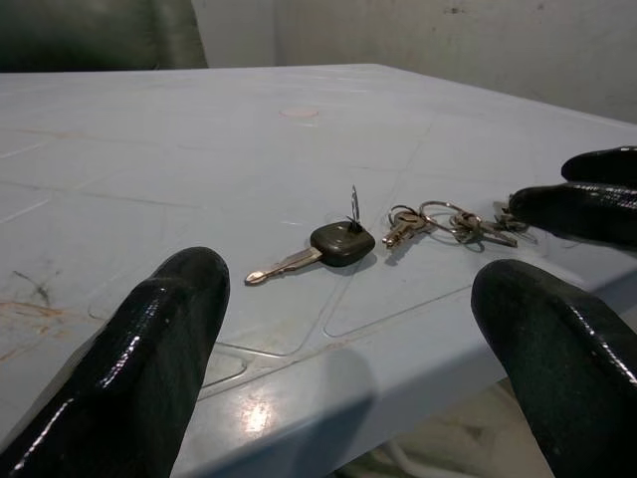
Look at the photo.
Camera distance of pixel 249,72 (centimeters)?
around 80.5 cm

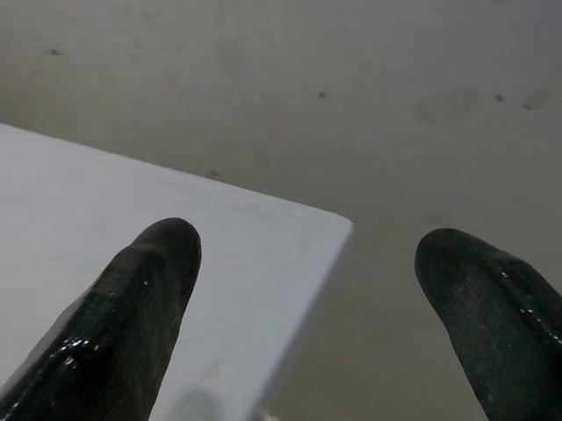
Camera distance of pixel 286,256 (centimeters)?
around 28.9 cm

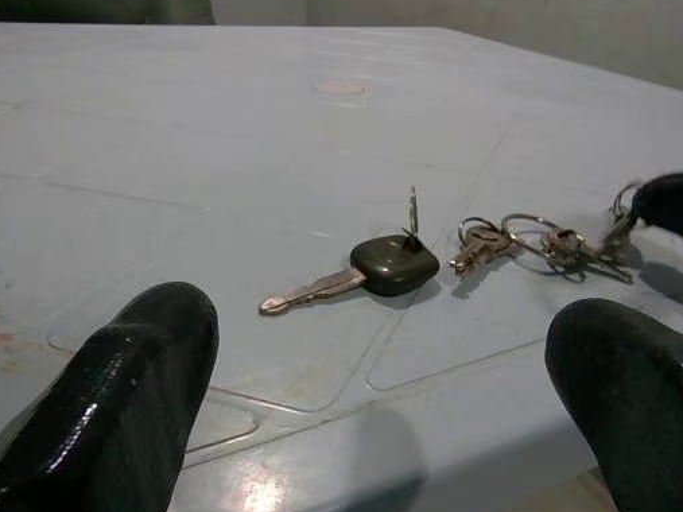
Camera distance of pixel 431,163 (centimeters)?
around 35.6 cm

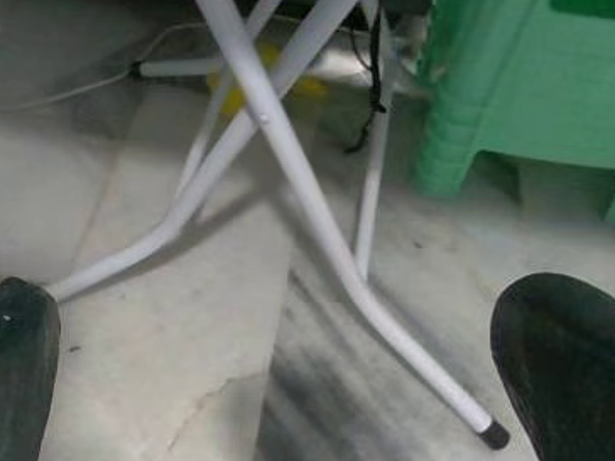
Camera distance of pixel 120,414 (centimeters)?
around 78.0 cm

